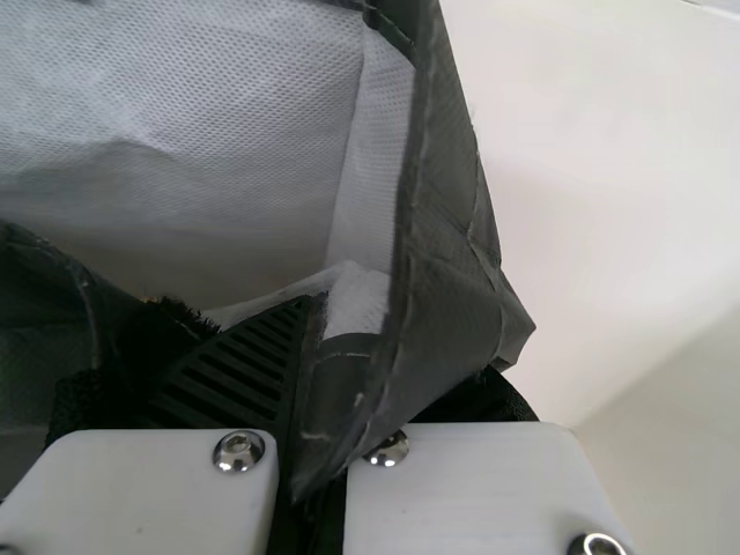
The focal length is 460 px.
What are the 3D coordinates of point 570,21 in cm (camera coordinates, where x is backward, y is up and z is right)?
(-21.7, 12.3, 9.6)

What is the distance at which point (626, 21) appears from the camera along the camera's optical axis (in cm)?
21.5

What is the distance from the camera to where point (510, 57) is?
0.755 feet

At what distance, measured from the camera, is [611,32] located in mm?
219

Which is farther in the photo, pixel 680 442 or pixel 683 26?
pixel 680 442

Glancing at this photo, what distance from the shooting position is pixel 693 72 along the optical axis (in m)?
0.23

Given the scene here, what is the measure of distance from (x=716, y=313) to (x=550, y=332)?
128 mm

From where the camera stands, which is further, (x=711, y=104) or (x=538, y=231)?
(x=538, y=231)

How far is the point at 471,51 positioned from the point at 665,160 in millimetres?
138

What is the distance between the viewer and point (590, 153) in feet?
0.88

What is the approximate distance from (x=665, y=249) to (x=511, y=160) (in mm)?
142

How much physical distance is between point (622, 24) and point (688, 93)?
5.7cm

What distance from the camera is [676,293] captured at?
0.35 metres

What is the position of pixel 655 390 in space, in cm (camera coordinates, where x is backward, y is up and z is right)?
(-41.8, -10.5, 26.4)

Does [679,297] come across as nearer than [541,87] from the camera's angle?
No

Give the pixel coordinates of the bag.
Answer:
(446,253)

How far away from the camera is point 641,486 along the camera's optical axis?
41.1cm

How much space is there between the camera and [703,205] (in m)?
0.29
